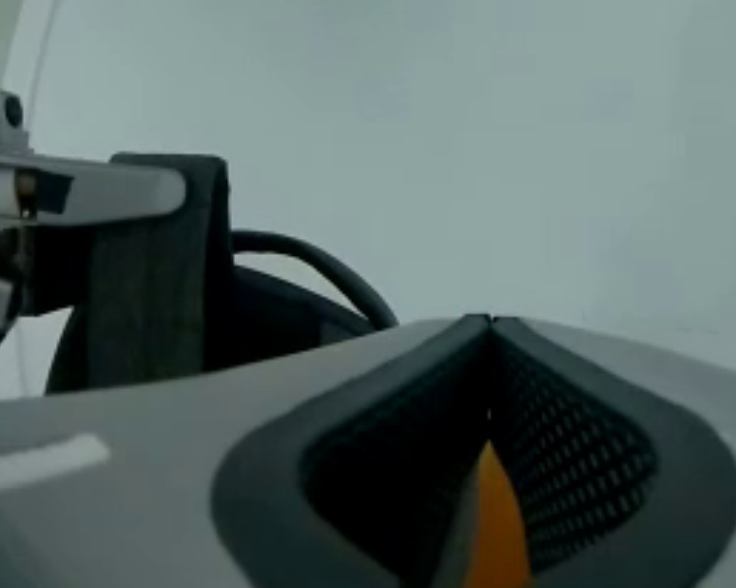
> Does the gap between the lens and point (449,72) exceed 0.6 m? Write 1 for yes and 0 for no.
1
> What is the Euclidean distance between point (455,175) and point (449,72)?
About 0.209 m
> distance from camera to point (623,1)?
About 0.371 m
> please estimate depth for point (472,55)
About 0.671 m
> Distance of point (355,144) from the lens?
About 1.181 m
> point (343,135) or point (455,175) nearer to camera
Point (455,175)
